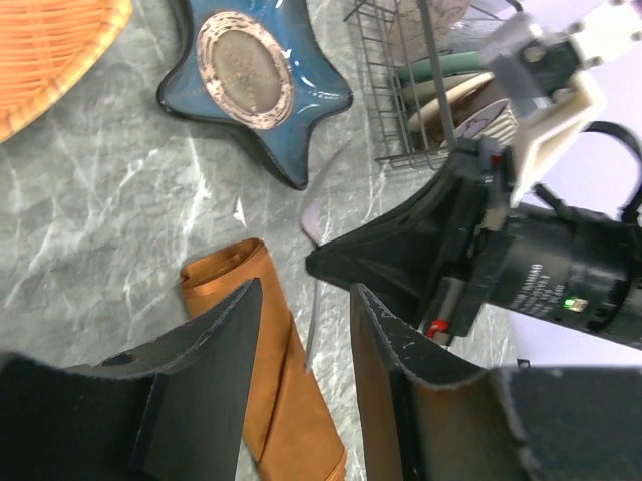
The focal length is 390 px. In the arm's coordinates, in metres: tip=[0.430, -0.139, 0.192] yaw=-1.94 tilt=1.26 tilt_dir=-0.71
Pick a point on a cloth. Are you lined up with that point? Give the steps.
Cloth: at (291, 436)
Going straight down, the gripper lands at: (129, 306)
Offset right in the picture ≈ 0.139 m
Offset up in the picture ≈ -0.102 m
Picture right, in the arm's axes = (cos(yaw), sin(yaw)) = (cos(-1.94), sin(-1.94)) = (-0.361, -0.933)
Picture up, in the arm's axes = (-sin(yaw), cos(yaw)) = (0.933, -0.361)
Move = offset right × picture right + offset up × picture up = 0.139 × (-0.361, -0.933) + (-0.102) × (0.933, -0.361) = (-0.145, -0.093) m
Goal = tip + move = (0.430, -0.139) + (-0.145, -0.093) = (0.285, -0.232) m
Length of the move = √((-0.145)² + (-0.093)²) = 0.172 m
Lined up (within 0.02 m)? 0.172 ≥ 0.02, so no
